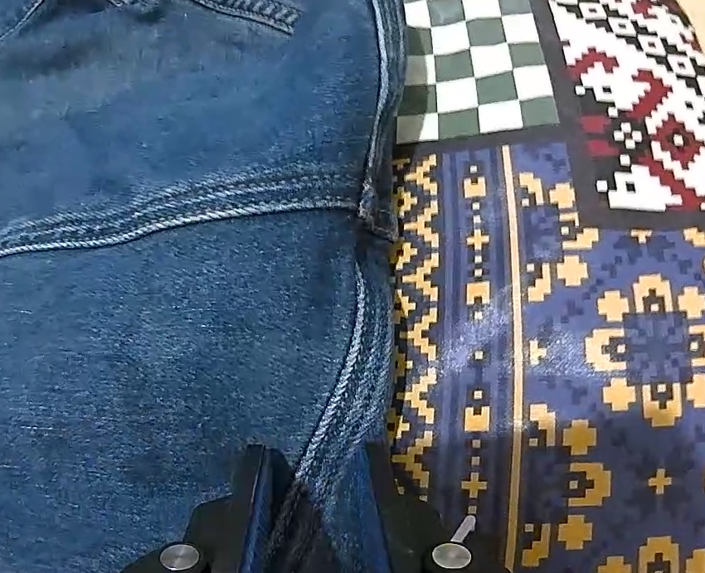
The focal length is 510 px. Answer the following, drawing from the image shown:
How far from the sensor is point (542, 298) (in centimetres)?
14.0

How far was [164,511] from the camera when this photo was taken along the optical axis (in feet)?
0.354

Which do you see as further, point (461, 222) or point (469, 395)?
point (461, 222)

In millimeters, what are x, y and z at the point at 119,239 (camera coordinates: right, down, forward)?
(-70, -15, 142)

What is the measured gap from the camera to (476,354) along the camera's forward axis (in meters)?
0.141

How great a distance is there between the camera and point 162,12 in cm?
19.4

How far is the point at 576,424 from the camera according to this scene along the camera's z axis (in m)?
0.124

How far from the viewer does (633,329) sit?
0.128 m

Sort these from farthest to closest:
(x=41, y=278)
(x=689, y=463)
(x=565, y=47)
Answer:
(x=565, y=47)
(x=41, y=278)
(x=689, y=463)

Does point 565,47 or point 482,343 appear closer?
point 482,343

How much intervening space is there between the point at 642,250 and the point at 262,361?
0.375 feet

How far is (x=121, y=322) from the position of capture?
0.128 m

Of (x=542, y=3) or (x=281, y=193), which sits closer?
(x=281, y=193)

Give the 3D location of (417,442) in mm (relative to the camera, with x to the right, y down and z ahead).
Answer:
(19, 43, 137)

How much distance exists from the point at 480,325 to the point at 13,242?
161mm

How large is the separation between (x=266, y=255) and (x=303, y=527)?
0.069m

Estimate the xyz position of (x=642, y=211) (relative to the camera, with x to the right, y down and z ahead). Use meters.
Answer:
(0.090, -0.024, 0.140)

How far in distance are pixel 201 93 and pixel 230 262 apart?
8.3 cm

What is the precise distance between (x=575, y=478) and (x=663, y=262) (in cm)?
6.8

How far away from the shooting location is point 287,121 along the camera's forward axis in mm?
150

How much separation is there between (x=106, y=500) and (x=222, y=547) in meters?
0.054

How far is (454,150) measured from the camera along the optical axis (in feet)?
0.548

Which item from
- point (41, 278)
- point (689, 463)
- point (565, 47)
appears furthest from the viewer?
point (565, 47)
